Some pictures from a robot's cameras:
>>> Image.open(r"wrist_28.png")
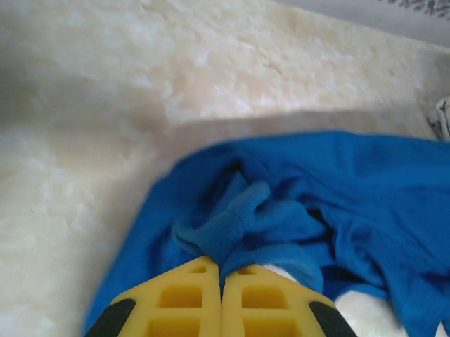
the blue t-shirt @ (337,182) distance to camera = 11.6 inches.
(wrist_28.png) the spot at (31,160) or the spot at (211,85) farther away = The spot at (211,85).
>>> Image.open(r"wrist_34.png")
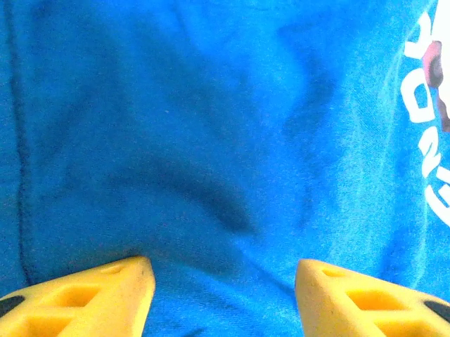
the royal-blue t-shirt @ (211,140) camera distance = 3.7 inches.
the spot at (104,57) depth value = 3.2 inches.
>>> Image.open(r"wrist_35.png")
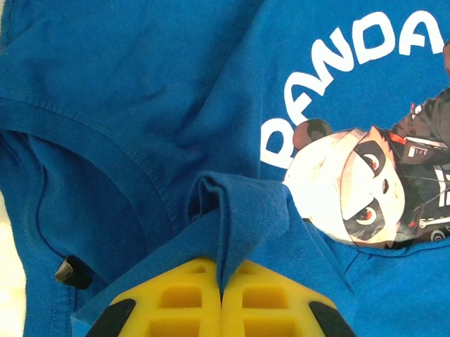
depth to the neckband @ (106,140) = 5.8 inches.
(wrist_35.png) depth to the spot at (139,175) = 5.9 inches.
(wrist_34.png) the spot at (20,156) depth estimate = 3.0 inches.
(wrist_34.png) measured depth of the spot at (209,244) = 3.8 inches.
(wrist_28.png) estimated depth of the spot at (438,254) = 12.1 inches.
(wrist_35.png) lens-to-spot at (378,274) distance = 6.3 inches.
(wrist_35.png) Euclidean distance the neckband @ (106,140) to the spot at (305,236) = 4.5 inches.
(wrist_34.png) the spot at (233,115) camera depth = 3.8 inches.
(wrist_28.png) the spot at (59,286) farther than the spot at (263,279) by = 5.6 inches.
